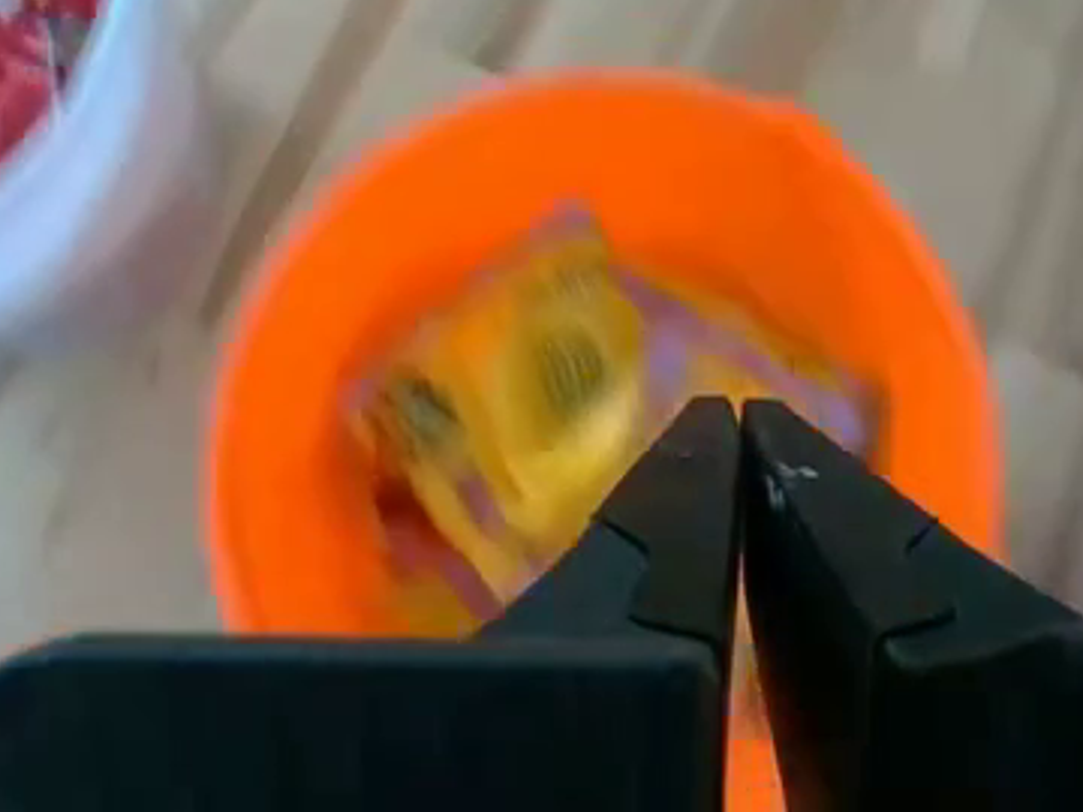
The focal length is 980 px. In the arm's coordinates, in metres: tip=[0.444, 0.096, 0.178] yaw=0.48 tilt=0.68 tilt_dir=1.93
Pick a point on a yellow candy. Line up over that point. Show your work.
Yellow candy: pixel (515, 392)
Spot straight below the gripper: (638, 546)
Gap right in the image ≈ -0.033 m
Gap up in the image ≈ 0.028 m
Image right, in the arm's axes = (cos(yaw), sin(yaw)) = (cos(0.48), sin(0.48)) = (0.887, 0.462)
Image up, in the arm's axes = (-sin(yaw), cos(yaw)) = (-0.462, 0.887)
Move = gap right × image right + gap up × image up = -0.033 × (0.887, 0.462) + 0.028 × (-0.462, 0.887) = (-0.042, 0.010) m
Goal = tip + move = (0.444, 0.096) + (-0.042, 0.010) = (0.402, 0.106) m
Length of the move = √((-0.042)² + 0.010²) = 0.043 m
Lined up before the move (within 0.02 m)? 0.043 ≥ 0.02, so no
